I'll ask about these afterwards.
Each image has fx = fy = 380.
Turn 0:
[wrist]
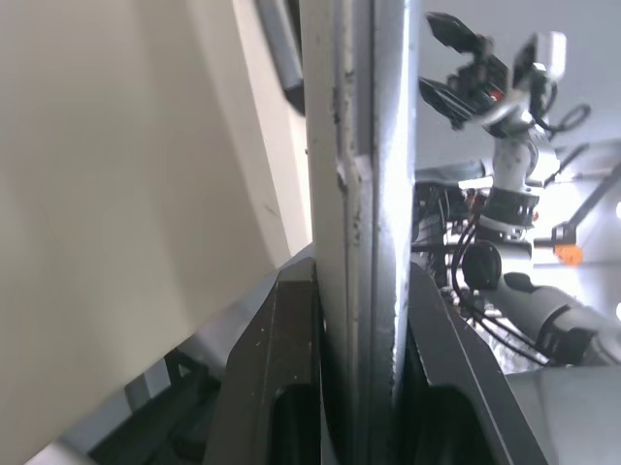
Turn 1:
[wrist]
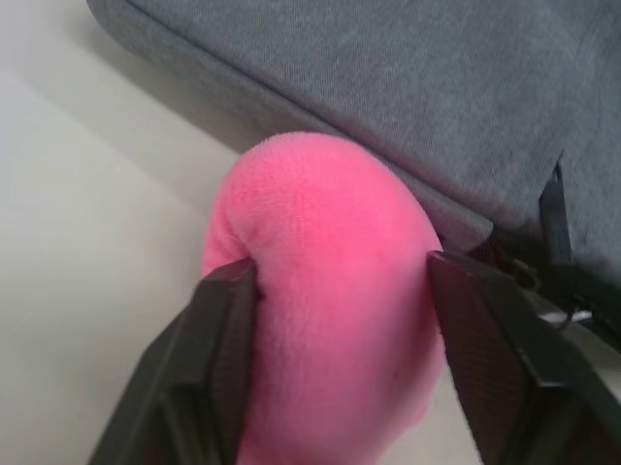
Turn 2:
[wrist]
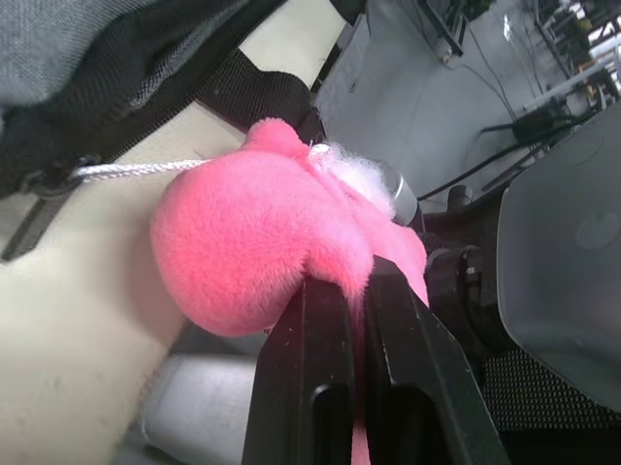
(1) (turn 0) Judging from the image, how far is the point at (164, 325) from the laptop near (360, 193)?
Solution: Approx. 128 mm.
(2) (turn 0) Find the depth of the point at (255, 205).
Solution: Approx. 228 mm.
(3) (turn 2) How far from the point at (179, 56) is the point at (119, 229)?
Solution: Approx. 68 mm.
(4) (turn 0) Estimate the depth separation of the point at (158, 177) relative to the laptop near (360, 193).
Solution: Approx. 106 mm.
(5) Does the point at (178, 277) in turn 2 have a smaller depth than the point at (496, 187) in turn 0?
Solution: Yes.
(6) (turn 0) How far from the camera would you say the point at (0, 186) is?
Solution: Approx. 107 mm.
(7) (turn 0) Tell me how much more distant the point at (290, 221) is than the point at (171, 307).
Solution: Approx. 110 mm.
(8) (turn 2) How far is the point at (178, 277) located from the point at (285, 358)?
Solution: Approx. 32 mm.
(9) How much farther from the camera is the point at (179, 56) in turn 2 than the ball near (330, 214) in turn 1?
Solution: 44 mm.
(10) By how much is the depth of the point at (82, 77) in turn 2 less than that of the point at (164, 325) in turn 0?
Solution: 58 mm.
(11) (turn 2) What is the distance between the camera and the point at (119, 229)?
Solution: Approx. 92 mm.
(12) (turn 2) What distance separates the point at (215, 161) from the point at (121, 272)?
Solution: Approx. 34 mm.
